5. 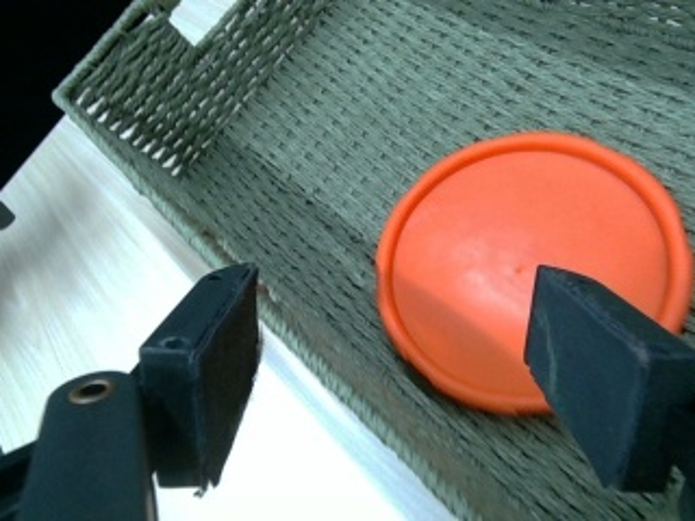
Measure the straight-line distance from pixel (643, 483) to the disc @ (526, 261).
approximately 7.1 inches

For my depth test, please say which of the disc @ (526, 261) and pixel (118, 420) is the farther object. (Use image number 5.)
the disc @ (526, 261)

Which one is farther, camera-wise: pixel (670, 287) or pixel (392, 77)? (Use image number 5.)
pixel (392, 77)

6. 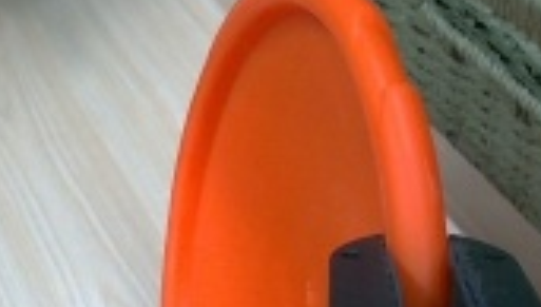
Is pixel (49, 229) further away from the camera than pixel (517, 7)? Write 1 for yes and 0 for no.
1

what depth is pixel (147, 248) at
approximately 13.6 inches

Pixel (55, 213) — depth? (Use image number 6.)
approximately 14.7 inches

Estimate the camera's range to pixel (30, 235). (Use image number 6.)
approximately 14.5 inches

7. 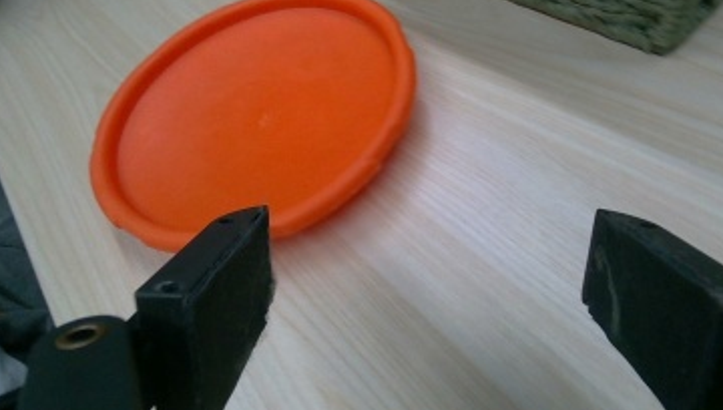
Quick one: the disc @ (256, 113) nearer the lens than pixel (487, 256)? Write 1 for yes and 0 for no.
0

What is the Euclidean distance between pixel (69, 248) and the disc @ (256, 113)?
approximately 4.2 inches

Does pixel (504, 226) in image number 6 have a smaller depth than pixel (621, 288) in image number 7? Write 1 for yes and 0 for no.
0

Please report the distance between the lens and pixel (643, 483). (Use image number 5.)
approximately 2.8 inches

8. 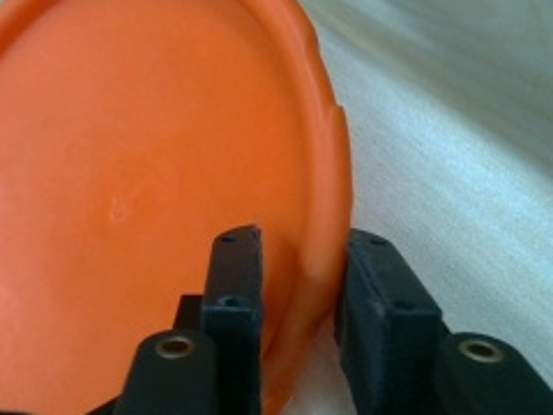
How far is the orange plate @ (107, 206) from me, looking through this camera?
approximately 5.3 inches

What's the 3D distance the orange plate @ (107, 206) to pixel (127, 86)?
approximately 1.4 inches

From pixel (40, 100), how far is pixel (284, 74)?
approximately 3.7 inches

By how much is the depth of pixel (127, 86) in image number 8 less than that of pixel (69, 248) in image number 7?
2.5 inches

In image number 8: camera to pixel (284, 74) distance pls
approximately 4.4 inches

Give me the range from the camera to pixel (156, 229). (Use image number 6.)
approximately 13.8 inches

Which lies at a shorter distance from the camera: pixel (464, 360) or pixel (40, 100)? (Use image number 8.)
pixel (464, 360)

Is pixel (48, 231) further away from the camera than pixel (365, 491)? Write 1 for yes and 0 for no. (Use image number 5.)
1

